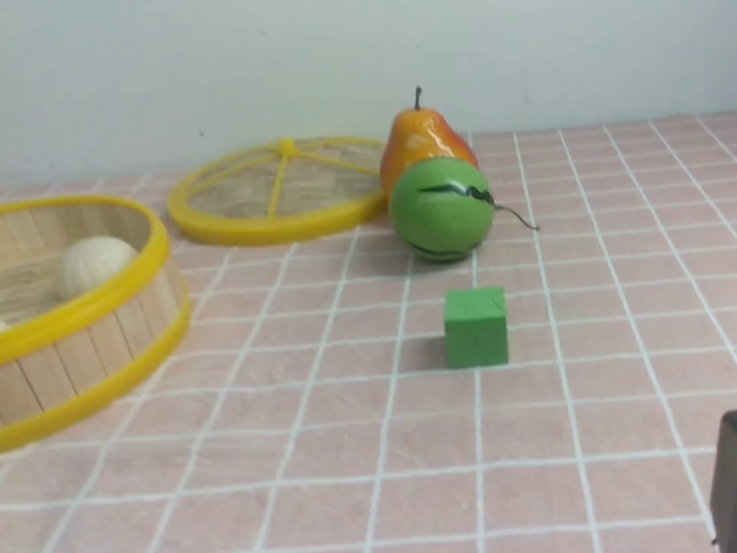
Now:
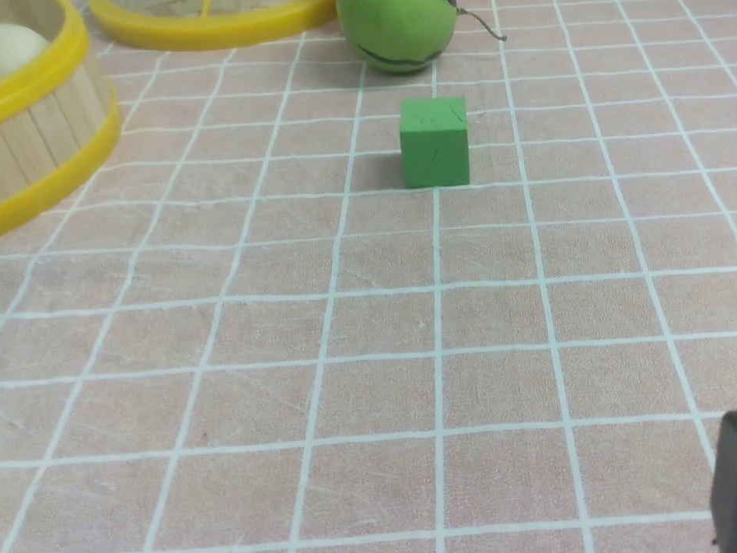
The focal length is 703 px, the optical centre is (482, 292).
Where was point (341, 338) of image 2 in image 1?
[387, 521]
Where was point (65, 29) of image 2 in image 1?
[152, 240]
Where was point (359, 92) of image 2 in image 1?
[407, 280]
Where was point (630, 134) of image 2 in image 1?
[658, 313]
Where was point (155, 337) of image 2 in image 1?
[214, 521]
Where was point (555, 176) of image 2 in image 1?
[588, 354]
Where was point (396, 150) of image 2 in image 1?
[440, 332]
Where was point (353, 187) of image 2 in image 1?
[400, 369]
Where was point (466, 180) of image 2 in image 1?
[505, 359]
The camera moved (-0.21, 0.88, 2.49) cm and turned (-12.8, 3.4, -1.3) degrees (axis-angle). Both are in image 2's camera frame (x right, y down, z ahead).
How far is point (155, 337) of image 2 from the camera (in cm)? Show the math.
In image 1: (214, 521)
Lens distortion: small
Corrected for the turn = (214, 521) rotated by (12.8, -3.4, 1.3) degrees = (175, 354)
Shift in x = 175 - 155 = 20 px
Pixels from centre = 175 - 482 = -307 px
Depth = (focal length * move right - pixels from centre * move ahead) / shift = (703 * (-0.21) - (-307) * 2.49) / 20 = (-147.63 - (-764.43)) / 20 = 616.8 / 20 = 30.8 cm
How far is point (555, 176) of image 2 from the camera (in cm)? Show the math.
In image 1: (588, 354)
Lens distortion: small
Corrected for the turn = (588, 354) rotated by (12.8, -3.4, 1.3) degrees = (546, 198)
Shift in y = 198 - 176 = 22 px
Pixels from centre = 198 - 292 = -94 px
Depth = (focal length * move down - pixels from centre * move ahead) / shift = (703 * 0.88 - (-94) * 2.49) / 22 = (618.64 - (-234.06)) / 22 = 852.7 / 22 = 38.8 cm
